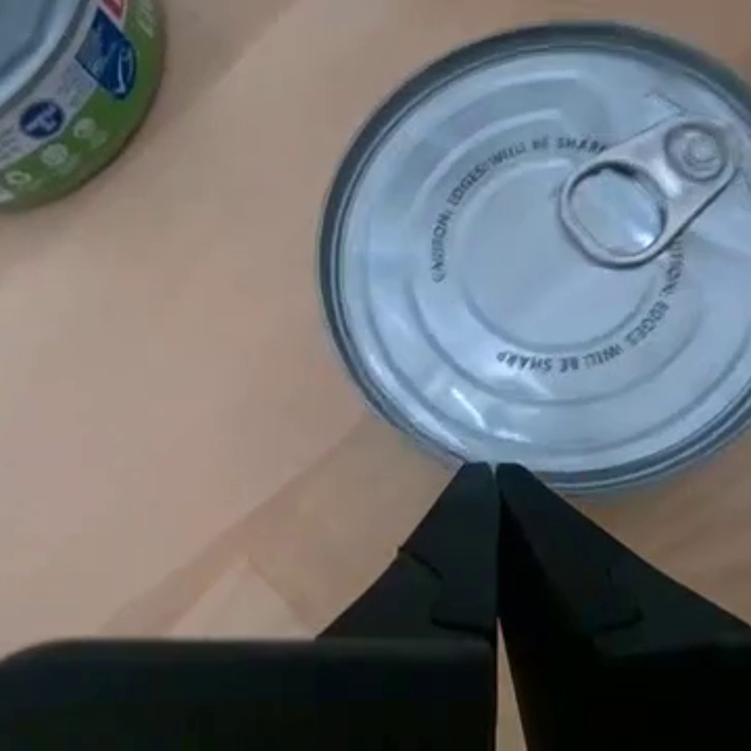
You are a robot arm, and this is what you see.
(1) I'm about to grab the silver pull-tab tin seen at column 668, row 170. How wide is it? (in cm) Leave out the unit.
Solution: 1.9
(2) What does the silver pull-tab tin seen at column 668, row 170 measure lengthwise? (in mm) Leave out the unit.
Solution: 33
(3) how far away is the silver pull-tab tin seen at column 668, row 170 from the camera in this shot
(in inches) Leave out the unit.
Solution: 4.7
